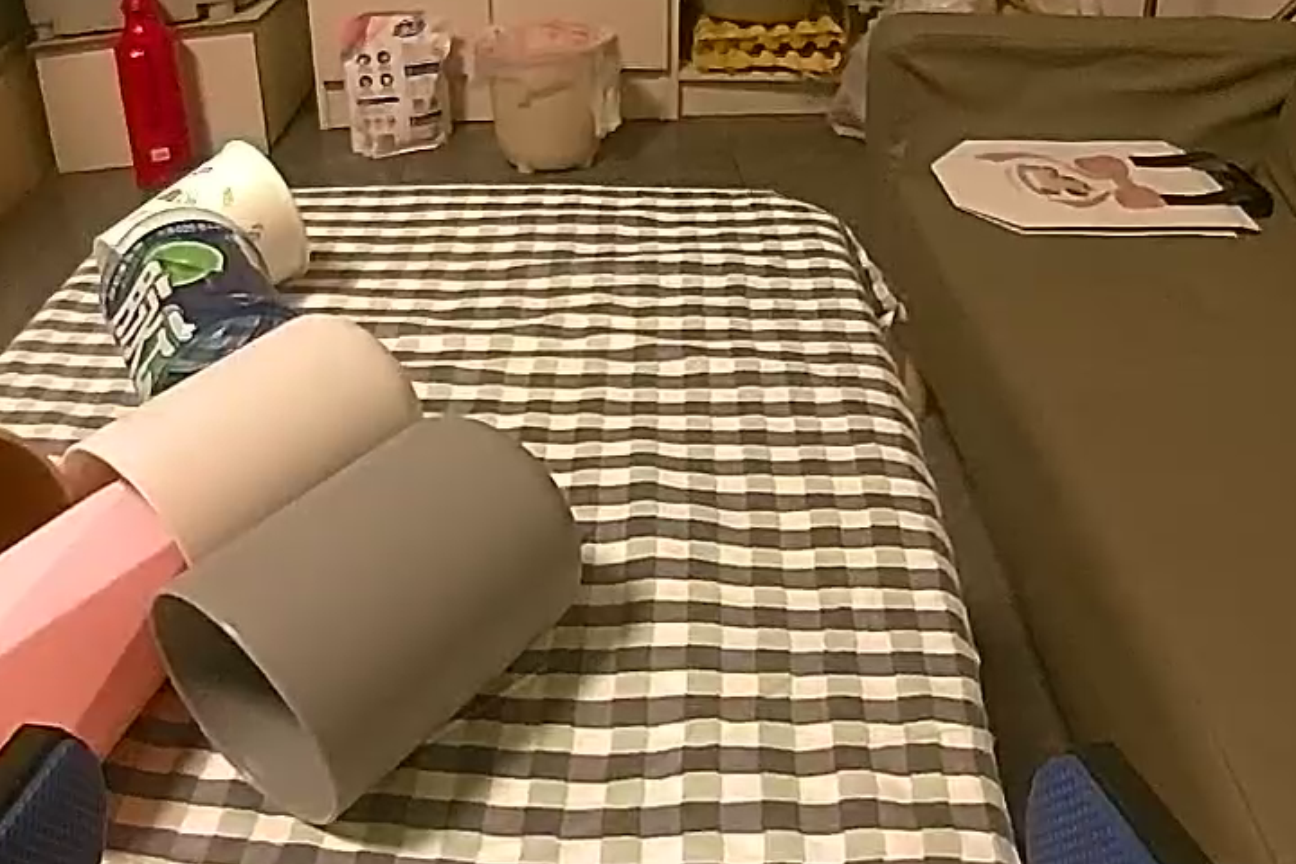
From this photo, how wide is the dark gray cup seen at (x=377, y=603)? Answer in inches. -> approximately 2.6 in
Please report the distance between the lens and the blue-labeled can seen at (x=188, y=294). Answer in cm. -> approximately 37.3 cm
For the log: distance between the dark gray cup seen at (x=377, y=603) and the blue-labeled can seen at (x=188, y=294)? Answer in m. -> approximately 0.170 m
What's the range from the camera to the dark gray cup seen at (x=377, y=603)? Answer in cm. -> approximately 25.8 cm
